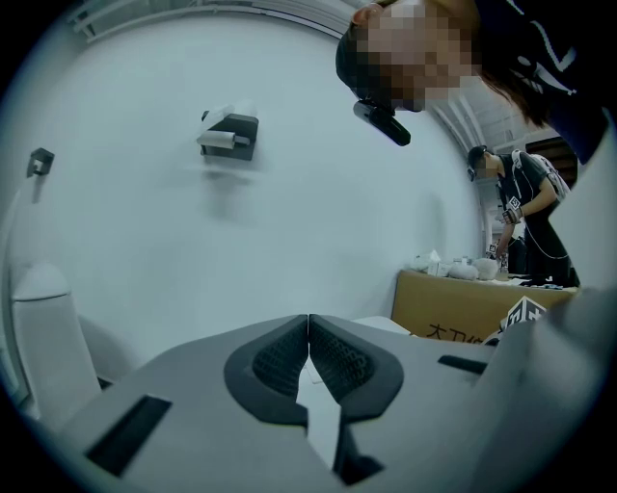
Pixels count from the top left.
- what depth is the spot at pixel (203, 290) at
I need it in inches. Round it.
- 15 in
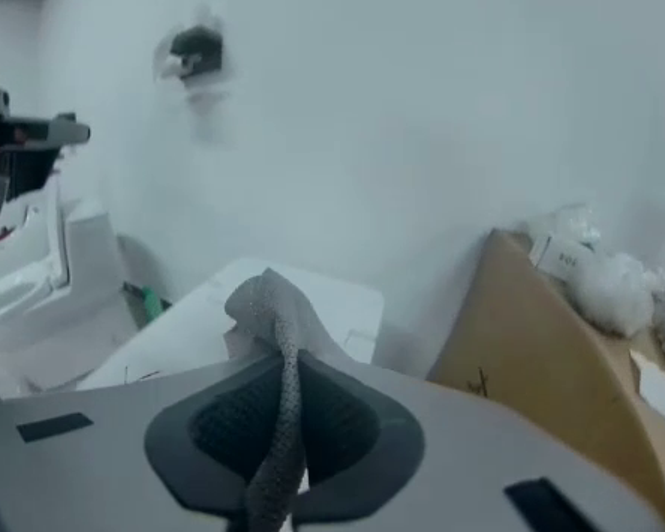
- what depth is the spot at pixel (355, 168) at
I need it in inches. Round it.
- 21 in
